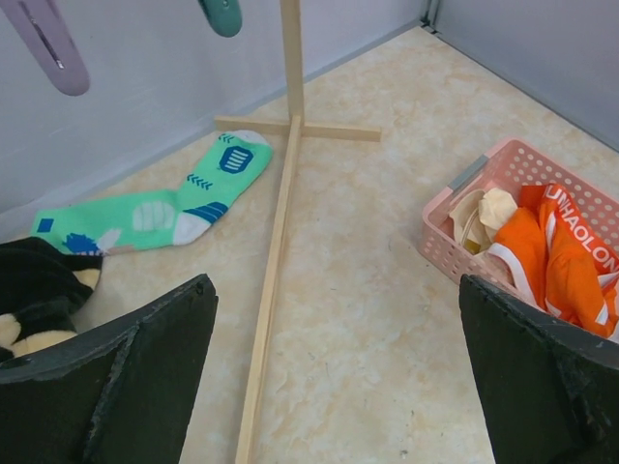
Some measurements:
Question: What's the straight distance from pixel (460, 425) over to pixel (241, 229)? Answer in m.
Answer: 0.373 meters

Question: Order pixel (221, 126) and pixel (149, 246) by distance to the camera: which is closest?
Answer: Pixel (149, 246)

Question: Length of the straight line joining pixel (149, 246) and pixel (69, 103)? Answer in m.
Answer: 0.215 meters

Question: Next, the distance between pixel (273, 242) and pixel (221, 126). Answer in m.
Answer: 0.269 meters

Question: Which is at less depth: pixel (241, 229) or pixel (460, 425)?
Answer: Pixel (460, 425)

